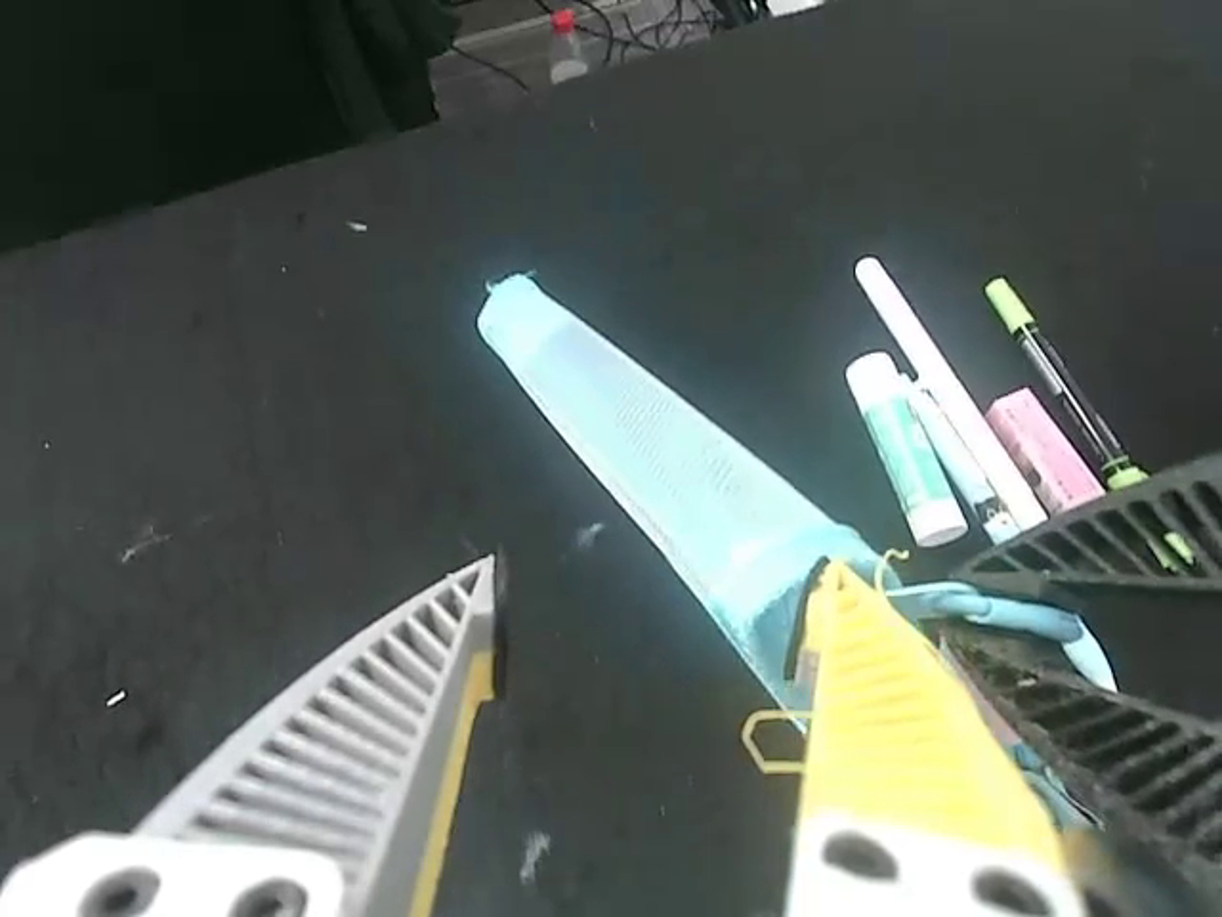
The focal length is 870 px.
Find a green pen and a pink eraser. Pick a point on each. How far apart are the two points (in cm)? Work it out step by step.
Green pen: at (1051, 373), depth ≈ 32.6 cm
Pink eraser: at (1041, 449), depth ≈ 30.6 cm
Difference across the image ≈ 3.2 cm
Depth difference = 32.6 − 30.6 = 2.0 cm
Distance = √(difference across the image² + depth difference²) = √(3.2² + 2.0²) = 3.8 cm
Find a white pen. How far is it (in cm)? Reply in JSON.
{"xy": [927, 365], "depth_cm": 33.0}
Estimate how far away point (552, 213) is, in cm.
40.7
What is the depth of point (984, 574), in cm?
16.3
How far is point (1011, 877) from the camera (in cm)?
7.6
